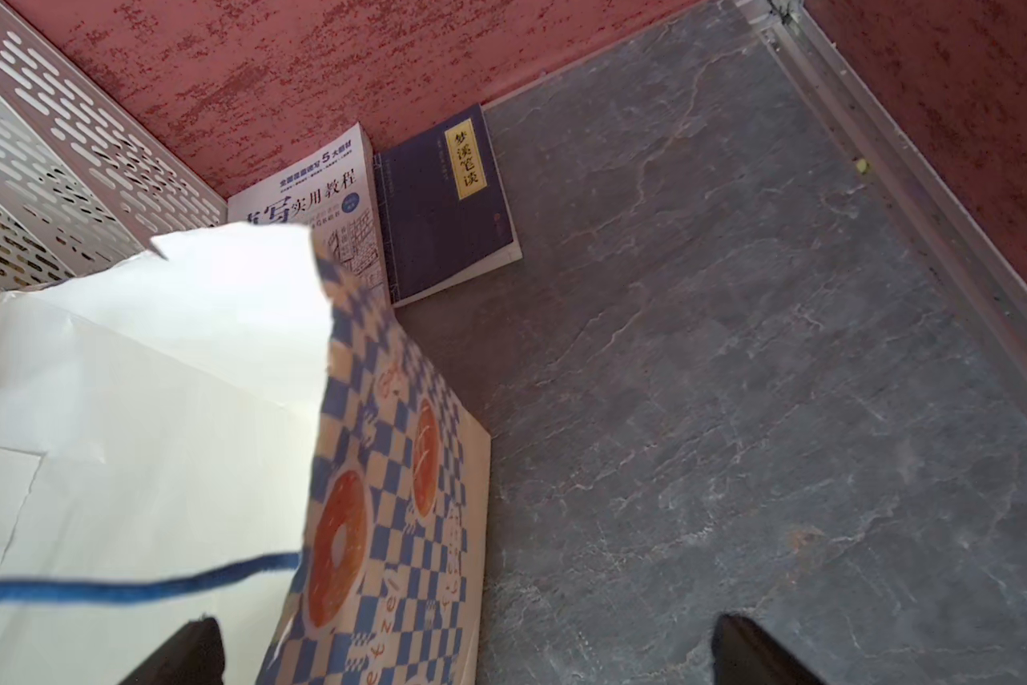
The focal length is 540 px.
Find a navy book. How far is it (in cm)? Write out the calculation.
Location: (444, 212)
Edge pixels: (379, 221), (502, 188)
Span in the image = √((502 - 379)² + (221 - 188)²) = 127 px
Actual span ≈ 13.0 cm
Distance = focal length × actual span / span in the image = 540 × 13.0 / 127 = 55.3 cm
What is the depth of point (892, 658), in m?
0.30
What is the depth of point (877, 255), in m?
0.38
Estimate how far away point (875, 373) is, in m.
0.35
